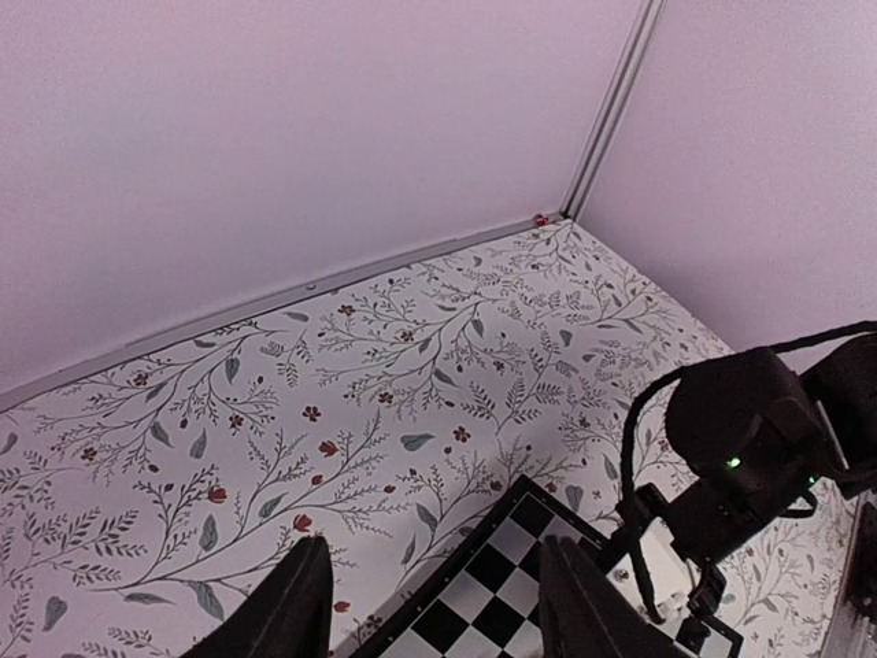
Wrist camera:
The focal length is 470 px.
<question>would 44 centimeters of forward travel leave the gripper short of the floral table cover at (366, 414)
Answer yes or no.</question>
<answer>no</answer>
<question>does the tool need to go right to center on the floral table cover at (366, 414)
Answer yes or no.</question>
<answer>no</answer>
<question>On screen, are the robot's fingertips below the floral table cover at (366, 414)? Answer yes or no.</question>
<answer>yes</answer>
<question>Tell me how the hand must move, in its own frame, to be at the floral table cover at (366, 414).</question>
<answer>left 6.5 centimeters, down 17.5 centimeters, forward 28.8 centimeters</answer>
